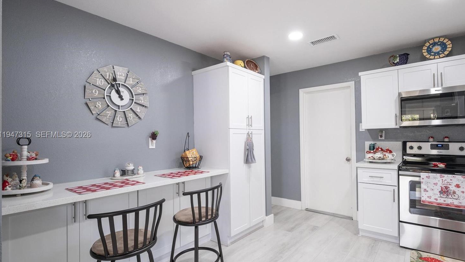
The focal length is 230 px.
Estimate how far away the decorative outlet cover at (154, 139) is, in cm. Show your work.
Edges: (155, 130), (150, 148)
Actual span: about 21.4 cm
Span in pixels = sqrt((155 - 150)^2 + (148 - 130)^2) = 19 px
Distance from the camera = focal length * actual span / span in pixels = 230 * 21.4 / 19 = 259.1 cm
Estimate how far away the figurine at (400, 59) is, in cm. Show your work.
Edges: (388, 61), (408, 58)
Actual span: about 26.8 cm
Span in pixels = sqrt((408 - 388)^2 + (61 - 58)^2) = 20 px
Distance from the camera = focal length * actual span / span in pixels = 230 * 26.8 / 20 = 308.2 cm
